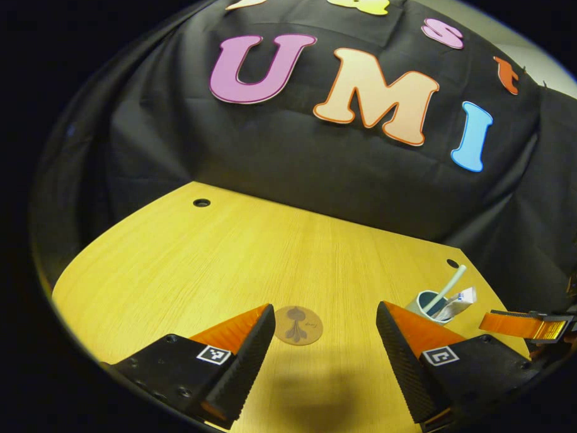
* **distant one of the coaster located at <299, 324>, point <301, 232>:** point <301, 232>
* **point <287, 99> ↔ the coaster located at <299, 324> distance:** 61.4 centimetres
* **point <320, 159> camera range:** 57.5 centimetres
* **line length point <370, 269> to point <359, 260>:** 3.9 centimetres
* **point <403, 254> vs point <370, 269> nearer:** point <370, 269>
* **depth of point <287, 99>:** 49.2 centimetres
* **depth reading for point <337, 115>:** 49.8 centimetres
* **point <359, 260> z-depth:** 46.5 centimetres
